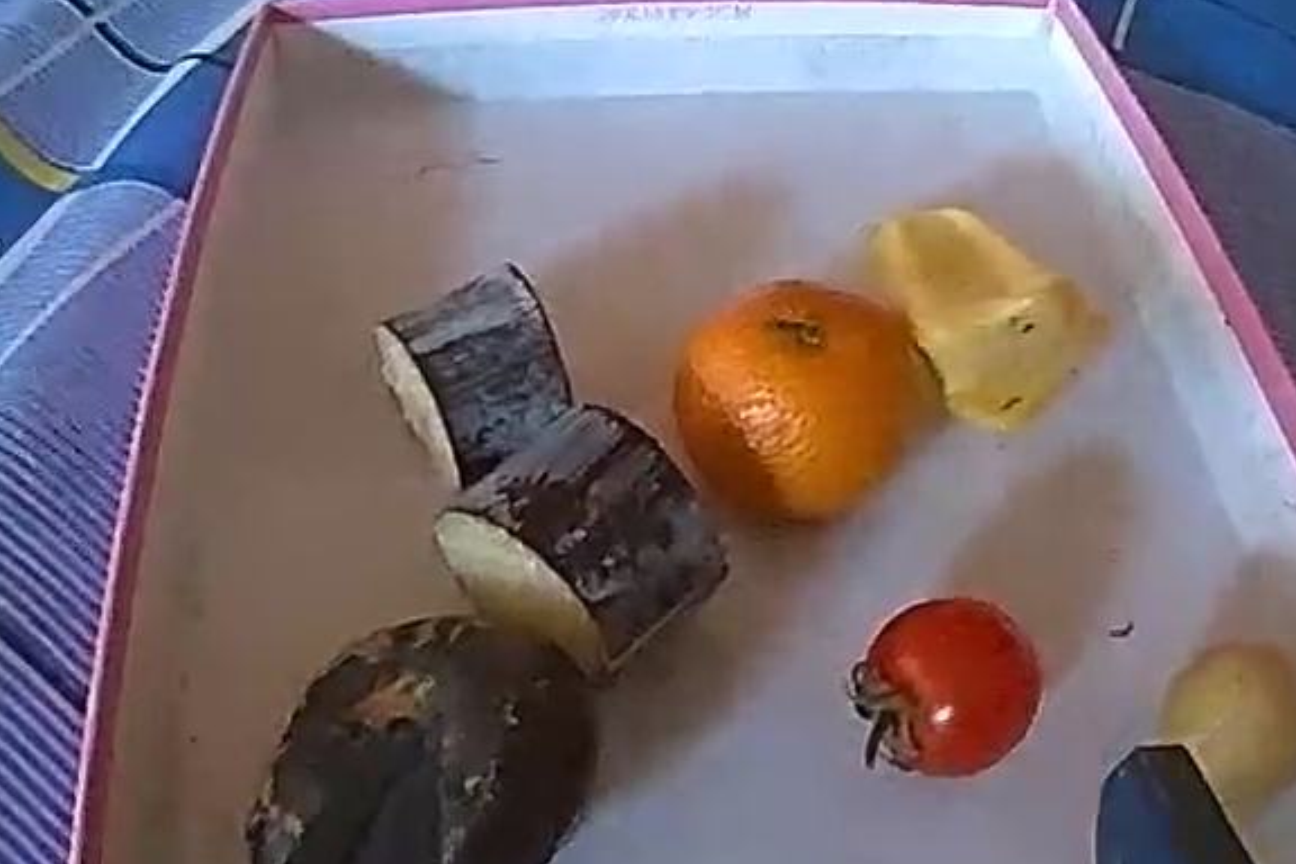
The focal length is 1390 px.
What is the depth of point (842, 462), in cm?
21.6
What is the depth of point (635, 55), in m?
0.312
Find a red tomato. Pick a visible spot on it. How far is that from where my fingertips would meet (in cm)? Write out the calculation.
Where the fingertips would meet: pixel (761, 761), depth ~ 13.1 cm
Red tomato: pixel (943, 687), depth ~ 19.0 cm
Ahead = object depth - fingertip depth = 19.0 - 13.1 = 5.9 cm
Right of the fingertips ~ 2.5 cm
Down from the fingertips ~ 0.5 cm
Straight-line distance = sqrt(ahead**2 + right**2 + down**2) = sqrt(5.9**2 + 2.5**2 + 0.5**2) = 6.4 cm
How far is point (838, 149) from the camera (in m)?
0.310
